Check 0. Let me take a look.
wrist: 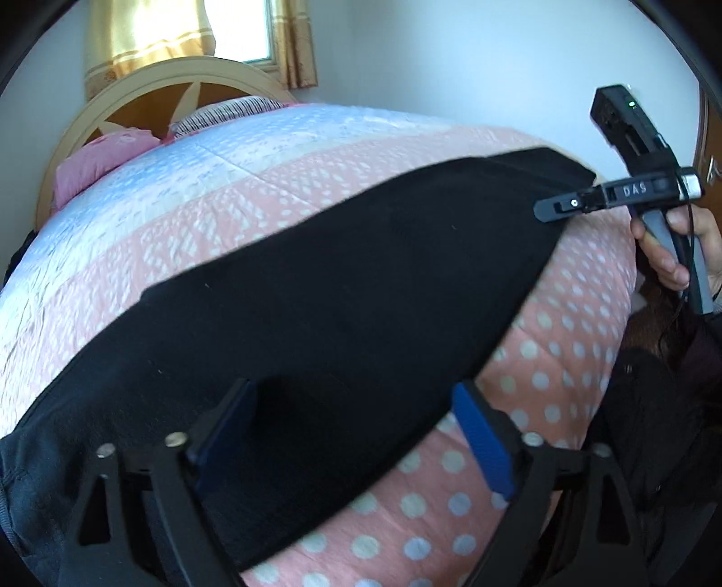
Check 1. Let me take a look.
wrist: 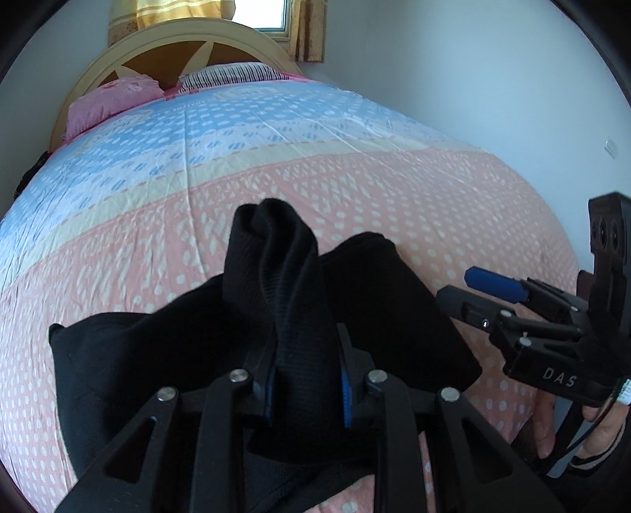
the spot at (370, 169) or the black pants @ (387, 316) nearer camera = the black pants @ (387, 316)
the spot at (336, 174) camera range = 0.33 meters
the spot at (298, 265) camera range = 0.12 meters
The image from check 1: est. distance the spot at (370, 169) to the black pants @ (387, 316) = 0.27 meters
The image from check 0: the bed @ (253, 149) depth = 0.46 meters
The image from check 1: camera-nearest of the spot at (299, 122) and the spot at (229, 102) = the spot at (299, 122)
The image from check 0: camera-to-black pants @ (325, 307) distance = 0.15 meters
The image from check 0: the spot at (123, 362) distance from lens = 0.12 meters
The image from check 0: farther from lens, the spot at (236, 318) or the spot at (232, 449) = the spot at (236, 318)
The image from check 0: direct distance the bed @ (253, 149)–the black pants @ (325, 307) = 0.48 meters
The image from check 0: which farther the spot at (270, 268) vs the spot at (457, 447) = the spot at (270, 268)
